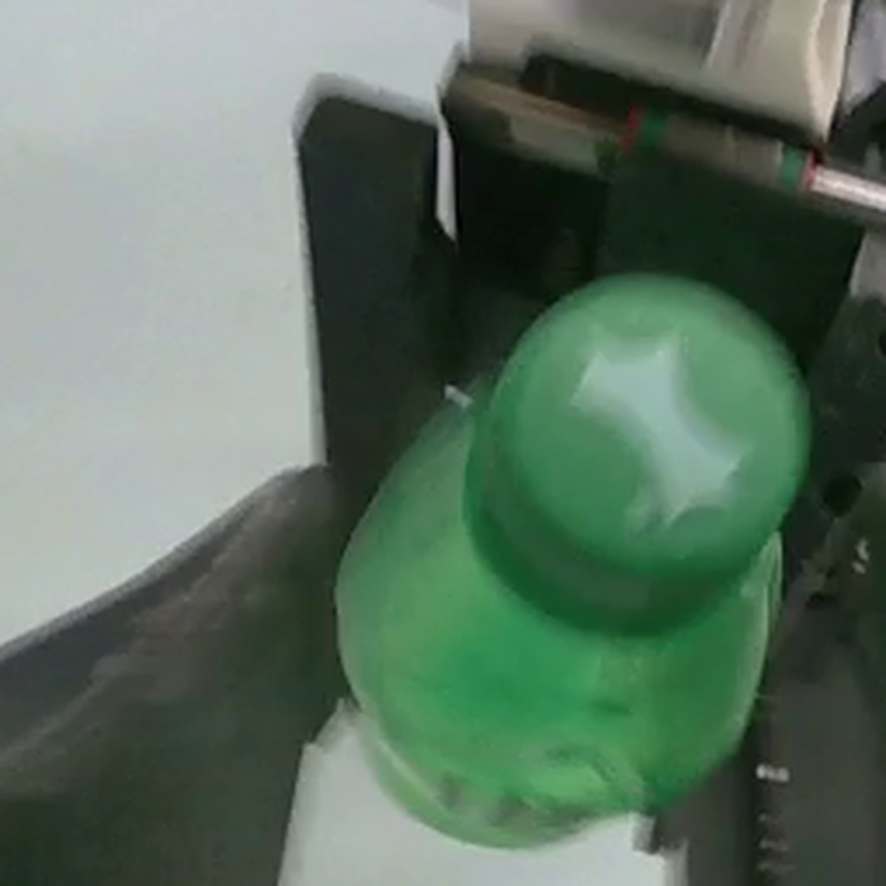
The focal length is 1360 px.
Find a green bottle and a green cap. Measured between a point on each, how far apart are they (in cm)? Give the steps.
Green bottle: at (557, 581), depth ≈ 12.9 cm
Green cap: at (644, 425), depth ≈ 12.3 cm
Offset across the image ≈ 1.7 cm
Depth offset = 12.9 − 12.3 = 0.6 cm
Distance = √(offset across the image² + depth offset²) = √(1.7² + 0.6²) = 1.8 cm
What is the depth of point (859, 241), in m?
0.213
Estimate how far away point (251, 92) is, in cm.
64.3
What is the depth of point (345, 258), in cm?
22.5
